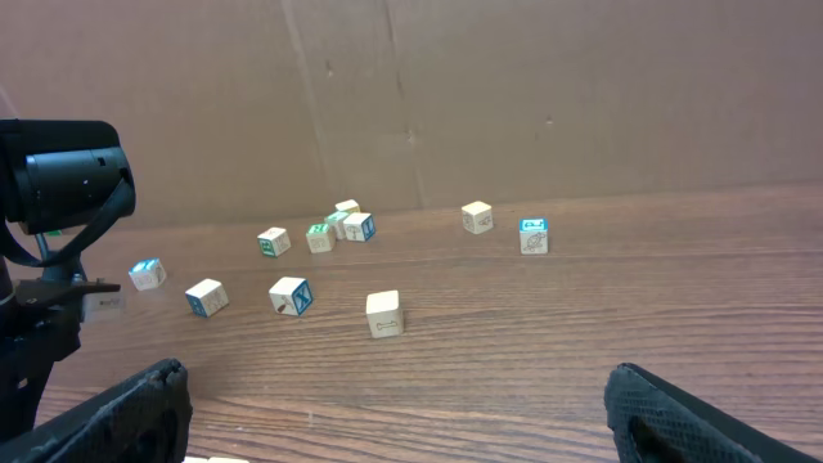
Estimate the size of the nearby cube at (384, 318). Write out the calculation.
Physical size ≈ 4.2 cm
Endpoints: (380, 292), (388, 336)
Apparent size = √((388 - 380)² + (336 - 292)²) = 45 px
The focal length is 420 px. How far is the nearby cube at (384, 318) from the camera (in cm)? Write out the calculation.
Distance = focal length × physical size / apparent size = 420 × 4.2 / 45 = 39.2 cm
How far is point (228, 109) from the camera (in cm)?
65.9
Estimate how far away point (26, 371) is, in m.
0.251
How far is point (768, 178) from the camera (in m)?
0.544
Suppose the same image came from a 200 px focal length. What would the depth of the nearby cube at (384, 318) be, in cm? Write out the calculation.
Distance = focal length × physical size / apparent size = 200 × 4.2 / 45 = 18.7 cm
